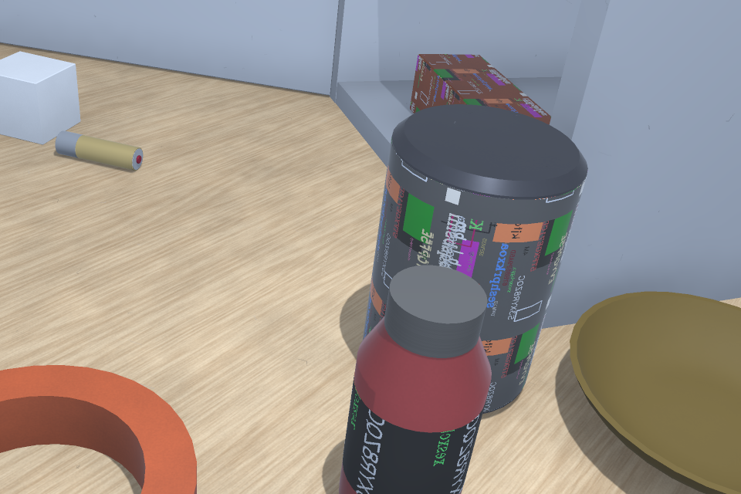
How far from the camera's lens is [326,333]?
357 mm

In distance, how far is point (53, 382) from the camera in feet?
0.912

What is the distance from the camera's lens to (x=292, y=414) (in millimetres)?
312

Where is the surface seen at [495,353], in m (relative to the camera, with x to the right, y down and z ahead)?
(0.048, 0.041, 0.301)

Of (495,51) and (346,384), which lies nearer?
(346,384)

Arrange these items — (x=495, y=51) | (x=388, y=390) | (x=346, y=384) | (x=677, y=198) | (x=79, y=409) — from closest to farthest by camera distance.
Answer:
(x=388, y=390) < (x=79, y=409) < (x=346, y=384) < (x=677, y=198) < (x=495, y=51)

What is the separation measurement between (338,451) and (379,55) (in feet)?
1.185

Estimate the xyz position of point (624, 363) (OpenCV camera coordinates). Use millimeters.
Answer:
(116, 53, 354)

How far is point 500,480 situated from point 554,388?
0.208 ft

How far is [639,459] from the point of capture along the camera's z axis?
1.026ft

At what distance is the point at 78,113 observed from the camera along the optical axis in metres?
0.508

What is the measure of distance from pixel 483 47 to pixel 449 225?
1.232 feet

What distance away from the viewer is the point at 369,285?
0.394 metres

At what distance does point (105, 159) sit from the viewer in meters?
0.460

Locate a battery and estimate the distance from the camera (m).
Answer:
(99,150), 0.459 m

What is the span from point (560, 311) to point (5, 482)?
24.9 cm

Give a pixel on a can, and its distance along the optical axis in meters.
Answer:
(482, 221), 0.267 meters

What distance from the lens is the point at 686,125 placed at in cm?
33.9

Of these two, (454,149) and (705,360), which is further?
(705,360)
